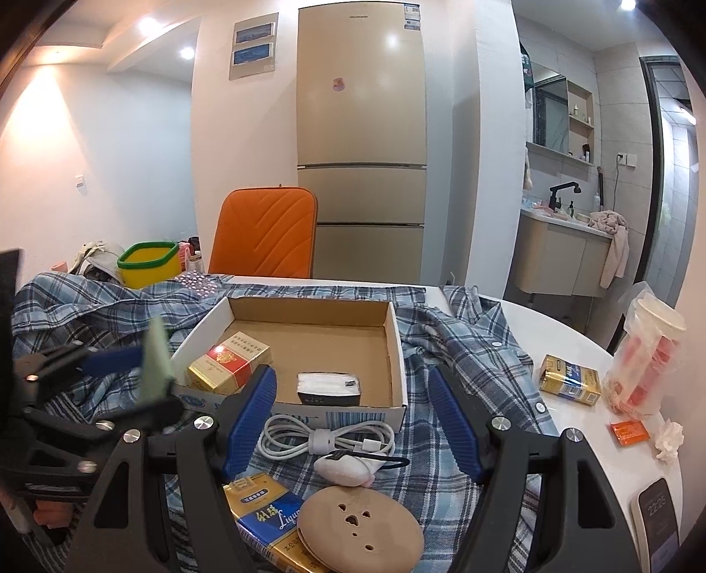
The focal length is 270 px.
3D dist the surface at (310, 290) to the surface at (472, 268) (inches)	38.5
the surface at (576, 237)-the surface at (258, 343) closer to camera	surface at (258, 343)
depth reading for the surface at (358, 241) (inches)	44.1
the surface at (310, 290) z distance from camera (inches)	18.9
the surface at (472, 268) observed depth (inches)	47.4
